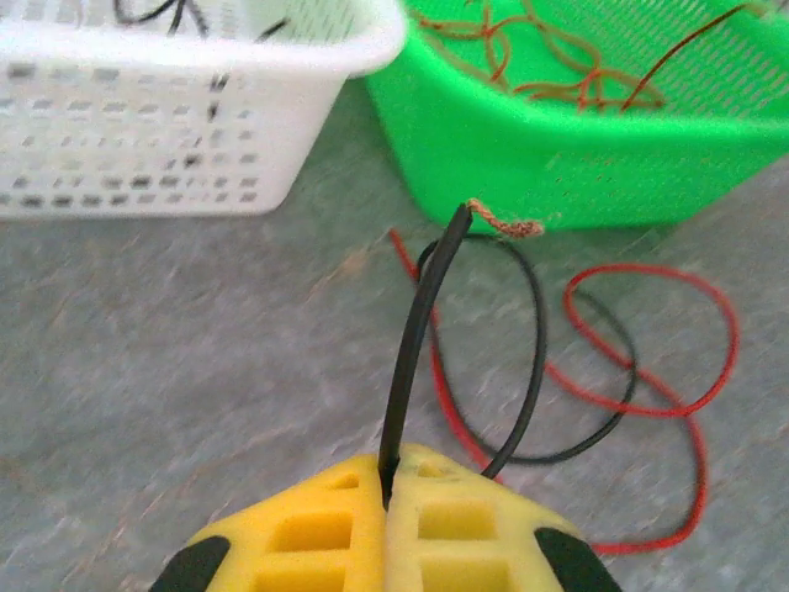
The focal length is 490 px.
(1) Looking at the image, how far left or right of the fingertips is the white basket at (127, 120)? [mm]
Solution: 88 millimetres to the left
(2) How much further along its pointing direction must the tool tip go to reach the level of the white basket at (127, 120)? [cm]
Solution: 9.6 centimetres
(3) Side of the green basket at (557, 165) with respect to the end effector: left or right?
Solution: Right
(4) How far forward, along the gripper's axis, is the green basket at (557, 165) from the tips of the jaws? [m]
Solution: 0.140 metres
